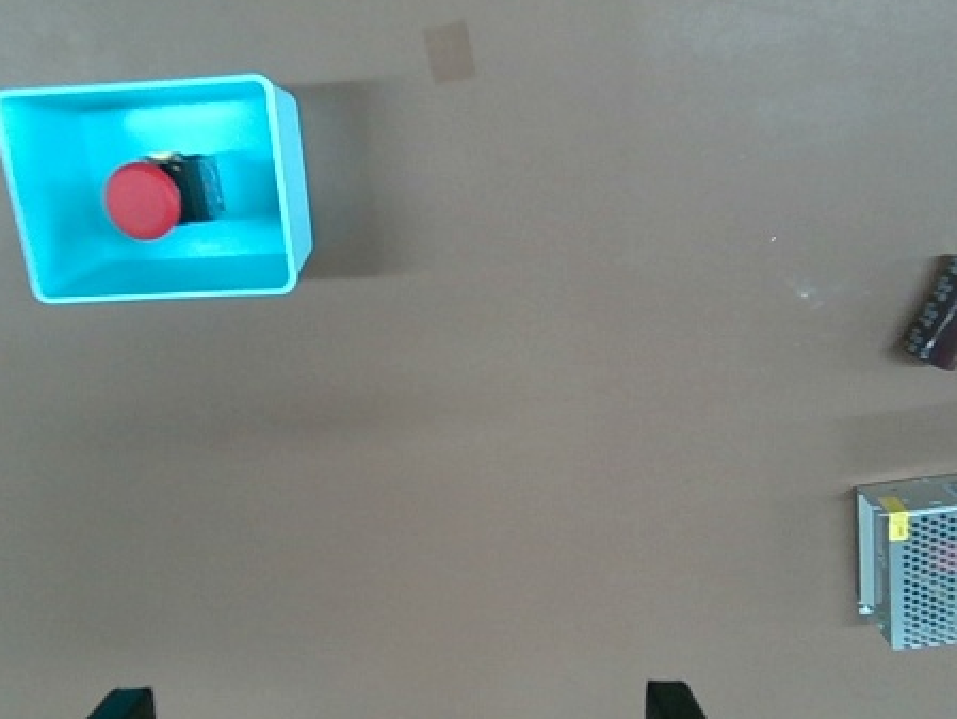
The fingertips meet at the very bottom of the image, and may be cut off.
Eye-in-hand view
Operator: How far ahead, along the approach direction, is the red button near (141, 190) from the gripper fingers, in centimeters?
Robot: About 26 cm along the axis.
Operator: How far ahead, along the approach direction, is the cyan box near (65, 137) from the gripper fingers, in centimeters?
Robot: About 31 cm along the axis.
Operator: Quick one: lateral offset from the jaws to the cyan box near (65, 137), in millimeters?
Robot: About 212 mm to the left, I think.
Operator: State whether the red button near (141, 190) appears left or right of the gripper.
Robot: Left, I think.
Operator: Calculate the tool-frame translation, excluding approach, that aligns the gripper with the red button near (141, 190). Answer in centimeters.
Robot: Shift 15 cm to the left and 14 cm up.
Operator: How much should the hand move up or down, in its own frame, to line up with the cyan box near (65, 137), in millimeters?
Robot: The TCP, moving up or down in the tool frame to center on the cyan box near (65, 137), needs to go 178 mm up.
